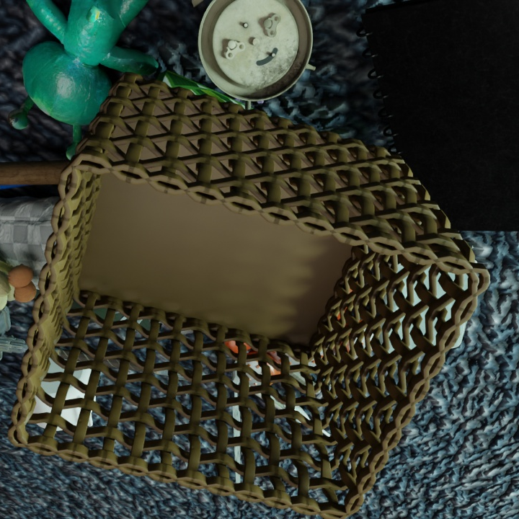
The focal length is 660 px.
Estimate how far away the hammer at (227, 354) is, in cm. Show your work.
Edge pixels: (103, 358), (325, 404)
Physical size across the line of sight ≈ 27.3 cm
Apparent size = sqrt((325 - 103)^2 + (404 - 358)^2) = 227 px
Distance from the camera = focal length * physical size / apparent size = 660 * 27.3 / 227 = 79.4 cm
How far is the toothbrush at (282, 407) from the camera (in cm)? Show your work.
Edge pixels: (233, 433), (330, 433)
Physical size across the line of sight ≈ 13.3 cm
Apparent size = 330 - 233 = 97 px
Distance from the camera = focal length * physical size / apparent size = 660 * 13.3 / 97 = 90.5 cm
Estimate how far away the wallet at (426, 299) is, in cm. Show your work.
Edge pixels: (377, 269), (485, 269)
Physical size across the line of sight ≈ 11.9 cm
Apparent size = 485 - 377 = 108 px
Distance from the camera = focal length * physical size / apparent size = 660 * 11.9 / 108 = 72.7 cm
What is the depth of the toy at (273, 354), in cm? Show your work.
Edge pixels: (225, 345), (344, 312)
Physical size across the line of sight ≈ 13.5 cm
Apparent size = sqrt((344 - 225)^2 + (345 - 312)^2) = 123 px
Distance from the camera = focal length * physical size / apparent size = 660 * 13.5 / 123 = 72.4 cm
